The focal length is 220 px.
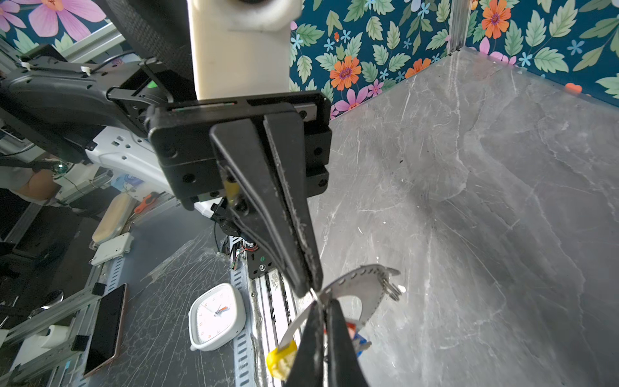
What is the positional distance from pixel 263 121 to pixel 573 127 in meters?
0.616

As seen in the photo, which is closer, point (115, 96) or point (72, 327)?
point (115, 96)

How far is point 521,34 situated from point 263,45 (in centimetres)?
74.2

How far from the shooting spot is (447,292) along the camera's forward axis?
34.5cm

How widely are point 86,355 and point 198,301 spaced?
0.308 m

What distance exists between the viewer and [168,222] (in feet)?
2.123

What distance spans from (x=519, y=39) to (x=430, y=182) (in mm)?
448

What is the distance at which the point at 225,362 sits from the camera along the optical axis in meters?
0.386

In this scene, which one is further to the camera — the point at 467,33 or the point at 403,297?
the point at 467,33

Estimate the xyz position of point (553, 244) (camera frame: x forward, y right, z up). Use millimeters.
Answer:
(334, 352, -85)

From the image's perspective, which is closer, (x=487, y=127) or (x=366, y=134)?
(x=487, y=127)

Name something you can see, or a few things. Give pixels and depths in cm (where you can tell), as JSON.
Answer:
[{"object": "square white clock", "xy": [216, 316], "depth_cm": 40.1}, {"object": "blue tag", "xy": [361, 342]}]

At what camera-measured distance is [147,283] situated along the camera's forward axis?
54.1cm

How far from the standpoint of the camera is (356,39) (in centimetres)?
62.9

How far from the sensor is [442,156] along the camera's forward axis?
1.580 ft

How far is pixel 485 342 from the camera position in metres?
0.299

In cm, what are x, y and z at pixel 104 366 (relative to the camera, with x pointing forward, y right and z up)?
(45.2, -45.9, -34.9)

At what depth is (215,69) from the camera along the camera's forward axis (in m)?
0.104
